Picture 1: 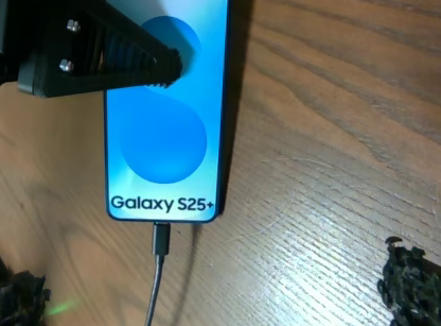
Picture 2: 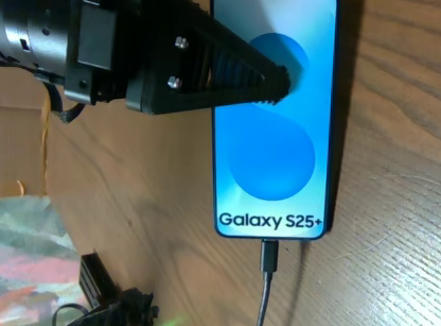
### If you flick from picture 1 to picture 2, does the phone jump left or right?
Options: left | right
right

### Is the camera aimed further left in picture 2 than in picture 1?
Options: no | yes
yes

